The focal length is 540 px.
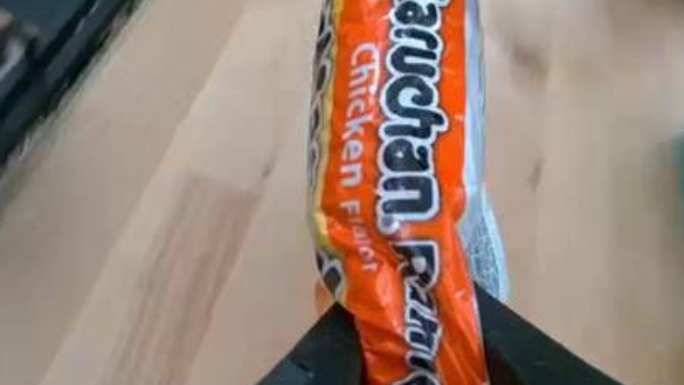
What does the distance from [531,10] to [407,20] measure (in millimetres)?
329

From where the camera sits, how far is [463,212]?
8.4 cm

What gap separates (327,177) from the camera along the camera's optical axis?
0.290ft

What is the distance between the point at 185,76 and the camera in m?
0.271

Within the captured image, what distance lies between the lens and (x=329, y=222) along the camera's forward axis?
0.085 metres

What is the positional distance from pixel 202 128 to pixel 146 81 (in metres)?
0.037

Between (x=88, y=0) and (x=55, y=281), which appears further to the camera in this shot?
(x=88, y=0)

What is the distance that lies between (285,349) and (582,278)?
0.161 meters

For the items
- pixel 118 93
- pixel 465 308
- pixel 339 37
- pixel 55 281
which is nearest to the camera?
pixel 465 308

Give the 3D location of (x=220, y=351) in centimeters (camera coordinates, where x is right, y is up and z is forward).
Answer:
(-4.7, -6.2, 20.5)

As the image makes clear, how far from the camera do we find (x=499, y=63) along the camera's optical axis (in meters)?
0.344

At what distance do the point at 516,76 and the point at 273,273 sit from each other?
21.0 centimetres

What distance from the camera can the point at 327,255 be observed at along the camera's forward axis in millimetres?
84

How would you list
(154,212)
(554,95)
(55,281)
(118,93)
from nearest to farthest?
(55,281) → (154,212) → (118,93) → (554,95)

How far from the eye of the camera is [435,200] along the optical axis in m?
0.082

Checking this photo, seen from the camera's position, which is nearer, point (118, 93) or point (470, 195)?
point (470, 195)

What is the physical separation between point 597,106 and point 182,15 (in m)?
0.261

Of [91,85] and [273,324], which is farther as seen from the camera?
[91,85]

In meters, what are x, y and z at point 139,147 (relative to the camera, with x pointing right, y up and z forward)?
(-0.091, 0.020, 0.243)

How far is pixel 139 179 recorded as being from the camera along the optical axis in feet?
0.770

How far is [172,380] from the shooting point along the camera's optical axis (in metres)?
0.195

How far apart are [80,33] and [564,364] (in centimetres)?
26.7

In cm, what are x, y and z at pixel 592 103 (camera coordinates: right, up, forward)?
(16.3, 5.8, 35.0)
